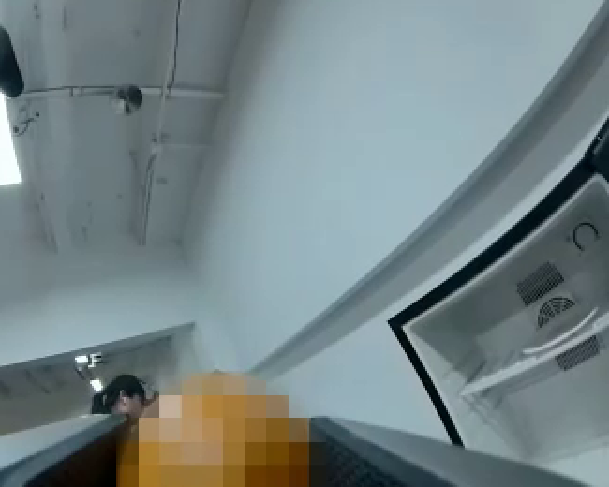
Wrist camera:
<question>Depth to pixel x=238, y=126, please. (in m) Return JSON.</question>
<answer>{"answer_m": 1.92}</answer>
<question>Not the pixel distance, the real one: how far is pixel x=276, y=345 from pixel x=238, y=126 (m)? Return JSON.</question>
<answer>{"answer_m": 1.56}</answer>
<question>For this image, is the camera closer to pixel x=122, y=441 or not, when compared with pixel x=276, y=345? Return JSON.</question>
<answer>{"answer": true}</answer>
<question>In terms of distance to the camera, which is greater: pixel x=109, y=221 or pixel x=12, y=163? Return JSON.</question>
<answer>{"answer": "pixel x=109, y=221"}</answer>
<question>quick q: pixel x=132, y=199 under 3.3m from the cam? Return JSON.</question>
<answer>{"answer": true}</answer>
<question>What is the depth value of pixel x=175, y=272 (m)? Return JSON.</question>
<answer>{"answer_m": 2.65}</answer>
